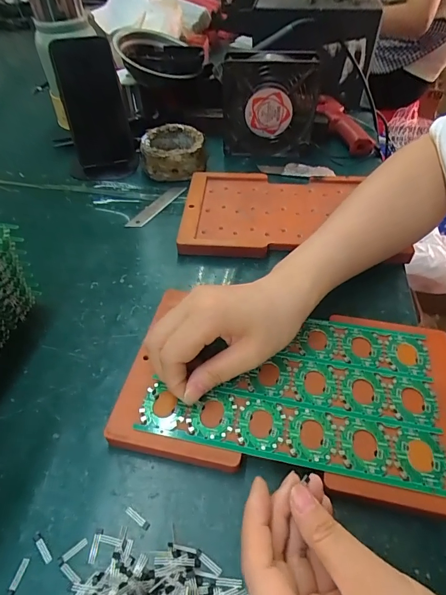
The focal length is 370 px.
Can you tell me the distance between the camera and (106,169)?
0.489 meters

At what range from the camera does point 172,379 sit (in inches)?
9.63

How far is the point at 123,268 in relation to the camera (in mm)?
377

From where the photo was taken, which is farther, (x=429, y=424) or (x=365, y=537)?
(x=429, y=424)

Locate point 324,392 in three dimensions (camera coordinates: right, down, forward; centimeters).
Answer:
(7.3, 6.9, 27.0)

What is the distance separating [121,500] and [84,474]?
0.032 metres

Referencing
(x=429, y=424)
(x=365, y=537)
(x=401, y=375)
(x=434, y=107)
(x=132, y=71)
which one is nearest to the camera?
(x=365, y=537)

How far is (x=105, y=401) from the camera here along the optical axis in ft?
0.931

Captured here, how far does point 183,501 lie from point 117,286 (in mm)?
204

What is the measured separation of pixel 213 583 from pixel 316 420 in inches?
4.46

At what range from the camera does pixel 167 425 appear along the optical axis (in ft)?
0.833

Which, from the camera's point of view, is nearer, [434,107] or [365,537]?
[365,537]

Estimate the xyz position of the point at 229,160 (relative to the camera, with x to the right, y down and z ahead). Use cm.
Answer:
(1.0, -19.5, 53.1)

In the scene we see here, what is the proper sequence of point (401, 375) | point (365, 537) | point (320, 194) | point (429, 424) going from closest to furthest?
point (365, 537)
point (429, 424)
point (401, 375)
point (320, 194)

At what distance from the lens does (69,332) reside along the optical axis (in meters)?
0.326

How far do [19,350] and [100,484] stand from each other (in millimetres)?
137

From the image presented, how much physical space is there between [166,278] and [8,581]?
0.251 meters

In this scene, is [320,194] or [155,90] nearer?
[320,194]

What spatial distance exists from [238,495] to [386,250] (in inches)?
9.13

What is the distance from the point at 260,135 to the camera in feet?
1.662

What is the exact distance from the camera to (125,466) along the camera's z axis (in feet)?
0.823

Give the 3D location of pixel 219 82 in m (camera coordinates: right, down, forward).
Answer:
(-0.006, -0.311, 0.539)

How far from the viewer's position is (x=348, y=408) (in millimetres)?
262
